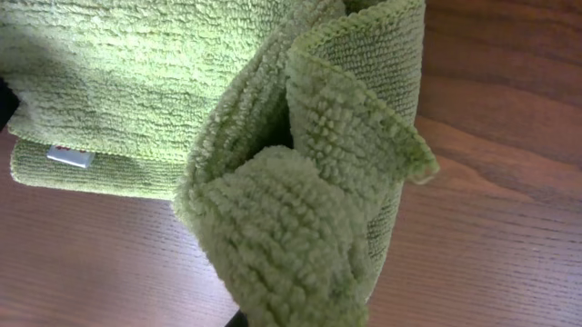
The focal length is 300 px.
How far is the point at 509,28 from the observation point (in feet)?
0.40

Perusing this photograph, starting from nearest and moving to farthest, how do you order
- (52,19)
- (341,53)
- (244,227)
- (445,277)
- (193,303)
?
(244,227)
(341,53)
(52,19)
(445,277)
(193,303)

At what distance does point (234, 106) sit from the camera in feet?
0.26

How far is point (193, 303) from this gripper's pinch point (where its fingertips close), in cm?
14.7

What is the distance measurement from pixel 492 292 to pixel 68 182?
24.8 cm

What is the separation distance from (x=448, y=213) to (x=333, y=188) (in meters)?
0.12

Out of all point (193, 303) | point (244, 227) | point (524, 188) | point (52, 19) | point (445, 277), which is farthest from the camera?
point (193, 303)

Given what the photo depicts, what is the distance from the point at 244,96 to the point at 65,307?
248 millimetres

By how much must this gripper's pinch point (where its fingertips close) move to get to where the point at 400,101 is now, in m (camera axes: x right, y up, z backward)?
(0.038, 0.055, -0.004)

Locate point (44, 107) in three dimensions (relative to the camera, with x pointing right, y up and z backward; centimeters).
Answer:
(-11.8, 2.6, -14.2)

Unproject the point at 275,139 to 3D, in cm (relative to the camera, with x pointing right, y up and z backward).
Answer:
(-0.4, 0.7, -8.8)

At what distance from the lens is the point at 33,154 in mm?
145

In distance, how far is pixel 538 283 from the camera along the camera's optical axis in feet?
0.56

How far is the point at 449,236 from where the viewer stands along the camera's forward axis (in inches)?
6.49

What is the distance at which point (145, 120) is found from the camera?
142mm

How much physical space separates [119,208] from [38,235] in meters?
0.07

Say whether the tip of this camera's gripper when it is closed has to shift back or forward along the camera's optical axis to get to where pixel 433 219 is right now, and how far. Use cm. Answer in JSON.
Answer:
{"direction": "forward", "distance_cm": 6.6}

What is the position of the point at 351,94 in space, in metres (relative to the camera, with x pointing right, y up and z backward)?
(0.016, 0.018, -0.076)

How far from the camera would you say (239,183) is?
0.07m

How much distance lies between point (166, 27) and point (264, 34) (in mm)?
41

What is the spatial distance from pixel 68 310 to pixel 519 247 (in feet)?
1.02

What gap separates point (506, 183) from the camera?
5.84 inches

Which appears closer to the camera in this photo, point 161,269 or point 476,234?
point 476,234

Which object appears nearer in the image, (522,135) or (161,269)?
(522,135)

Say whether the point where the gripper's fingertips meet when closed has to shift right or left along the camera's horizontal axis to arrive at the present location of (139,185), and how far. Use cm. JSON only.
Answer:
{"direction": "left", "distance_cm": 7.7}

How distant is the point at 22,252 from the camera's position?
202 mm

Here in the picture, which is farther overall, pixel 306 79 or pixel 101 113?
pixel 101 113
